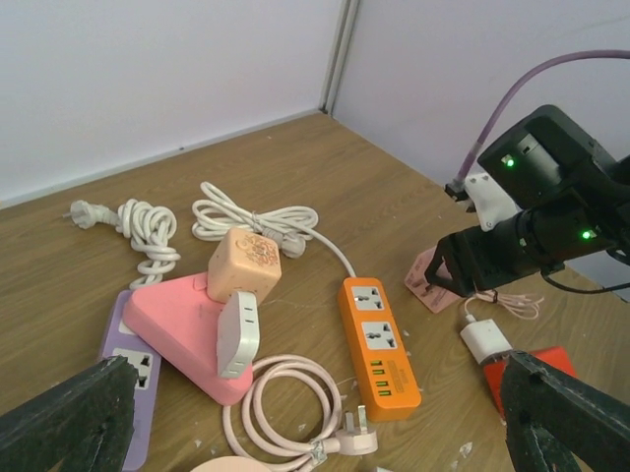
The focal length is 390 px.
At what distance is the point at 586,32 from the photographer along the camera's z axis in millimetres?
541

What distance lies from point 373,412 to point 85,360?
0.911 ft

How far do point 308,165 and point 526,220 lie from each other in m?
0.405

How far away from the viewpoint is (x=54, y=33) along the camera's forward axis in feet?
1.411

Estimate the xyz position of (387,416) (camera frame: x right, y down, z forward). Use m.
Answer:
(0.071, 0.169, 0.368)

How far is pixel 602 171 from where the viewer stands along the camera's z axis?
282mm

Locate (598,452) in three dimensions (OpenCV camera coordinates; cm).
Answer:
(4.6, 3.4, 6.1)

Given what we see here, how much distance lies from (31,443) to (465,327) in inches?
18.38

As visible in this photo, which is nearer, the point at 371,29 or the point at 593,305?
the point at 593,305

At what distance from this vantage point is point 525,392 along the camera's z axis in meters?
0.081

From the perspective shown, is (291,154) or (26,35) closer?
(26,35)

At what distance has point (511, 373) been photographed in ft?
0.289

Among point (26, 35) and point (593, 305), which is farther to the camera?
point (593, 305)

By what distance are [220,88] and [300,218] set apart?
284 mm

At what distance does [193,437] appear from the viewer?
1.095 ft

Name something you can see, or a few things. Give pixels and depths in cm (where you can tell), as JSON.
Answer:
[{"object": "purple strip", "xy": [141, 413]}, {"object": "three-pin plug", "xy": [357, 441], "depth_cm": 32.6}, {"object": "white adapter", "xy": [237, 333], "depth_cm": 30.7}]

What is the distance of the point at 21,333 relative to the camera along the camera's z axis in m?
0.367

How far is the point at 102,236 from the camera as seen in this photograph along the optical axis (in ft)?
1.549
